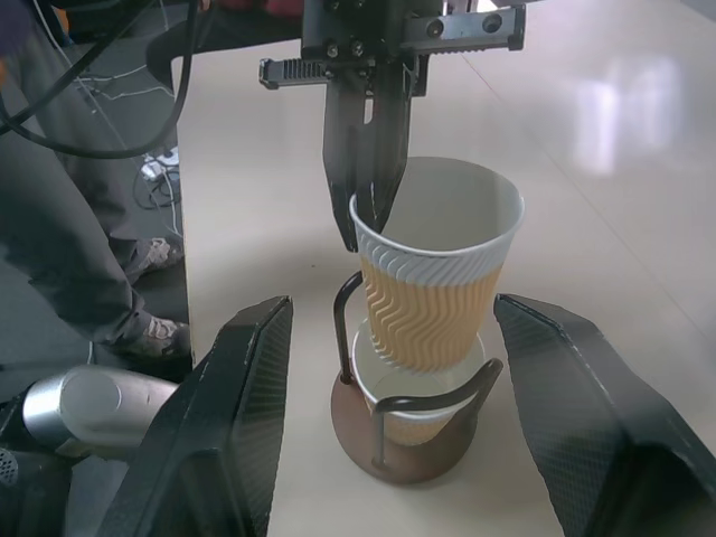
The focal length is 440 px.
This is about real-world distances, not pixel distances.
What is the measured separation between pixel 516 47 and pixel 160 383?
0.454 m

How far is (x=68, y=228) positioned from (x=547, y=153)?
839mm

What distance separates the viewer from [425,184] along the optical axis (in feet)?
0.660

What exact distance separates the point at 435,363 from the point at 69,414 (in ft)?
1.113

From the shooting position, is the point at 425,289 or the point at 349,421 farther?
the point at 349,421

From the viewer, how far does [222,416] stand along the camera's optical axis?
62 millimetres

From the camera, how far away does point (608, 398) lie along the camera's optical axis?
2.47 inches

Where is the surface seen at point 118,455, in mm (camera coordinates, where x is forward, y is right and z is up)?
(418, -224, -179)

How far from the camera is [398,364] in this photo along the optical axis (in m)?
0.224

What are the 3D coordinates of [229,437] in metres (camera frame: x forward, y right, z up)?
(0.060, -0.017, -0.023)

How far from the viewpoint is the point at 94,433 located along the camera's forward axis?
390 mm

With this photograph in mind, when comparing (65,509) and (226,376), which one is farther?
(65,509)

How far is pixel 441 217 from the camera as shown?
0.209 metres

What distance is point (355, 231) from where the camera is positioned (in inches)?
7.24

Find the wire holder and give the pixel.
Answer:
(408, 443)

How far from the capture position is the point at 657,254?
398 mm

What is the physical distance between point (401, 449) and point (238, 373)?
256 millimetres

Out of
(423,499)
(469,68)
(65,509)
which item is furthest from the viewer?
(469,68)
